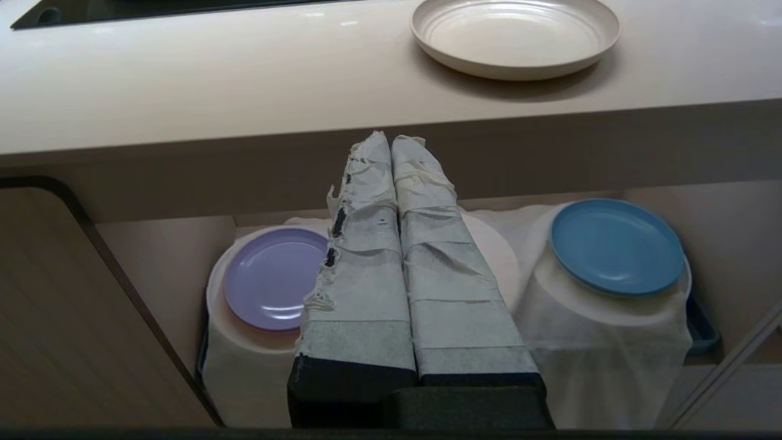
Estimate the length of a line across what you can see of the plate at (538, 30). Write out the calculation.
Real size ≈ 19.6 cm
Endpoints: (412, 30), (620, 30)
Apparent size = 620 - 412 = 208 px
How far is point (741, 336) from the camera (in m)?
0.670
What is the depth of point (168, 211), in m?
0.477
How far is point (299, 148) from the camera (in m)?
0.414
